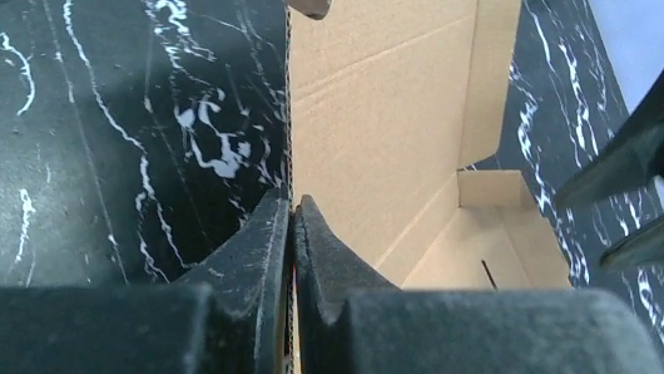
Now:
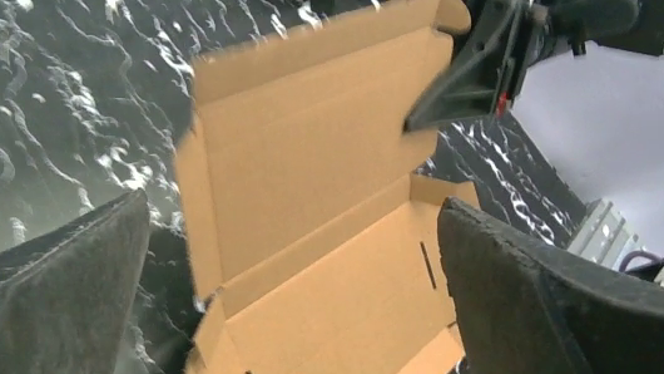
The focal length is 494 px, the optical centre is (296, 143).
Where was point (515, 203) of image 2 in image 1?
[639, 286]
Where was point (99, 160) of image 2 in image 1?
[178, 115]
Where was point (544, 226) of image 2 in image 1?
[661, 321]
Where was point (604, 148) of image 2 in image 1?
out of view
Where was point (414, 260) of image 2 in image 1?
hidden
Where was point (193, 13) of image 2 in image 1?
out of view
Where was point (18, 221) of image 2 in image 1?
[29, 196]
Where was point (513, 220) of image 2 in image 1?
[635, 307]
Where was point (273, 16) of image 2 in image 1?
out of view
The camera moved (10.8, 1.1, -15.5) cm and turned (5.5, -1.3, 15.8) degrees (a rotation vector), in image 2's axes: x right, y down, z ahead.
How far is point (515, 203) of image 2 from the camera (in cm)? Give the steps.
Same point in image 1: (639, 286)
Lens distortion: small
Corrected for the turn = (639, 286) rotated by (-5.5, 1.3, -15.8) degrees = (698, 235)
Disparity in x = 698 - 515 = 183 px
Pixels from centre = 698 - 296 = 402 px
Depth = (focal length × move right - pixels from centre × move ahead) / disparity = (494 × 10.8 - 402 × (-15.5)) / 183 = (5335.2 - (-6231)) / 183 = 11566.2 / 183 = 63.2 cm
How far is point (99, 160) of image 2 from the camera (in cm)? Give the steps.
Same point in image 1: (178, 115)
Lens distortion: small
Corrected for the turn = (178, 115) rotated by (-5.5, 1.3, -15.8) degrees = (193, 193)
Disparity in x = 193 - 99 = 94 px
Pixels from centre = 193 - 296 = -103 px
Depth = (focal length × move right - pixels from centre × move ahead) / disparity = (494 × 10.8 - (-103) × (-15.5)) / 94 = (5335.2 - 1596.5) / 94 = 3738.7 / 94 = 39.8 cm
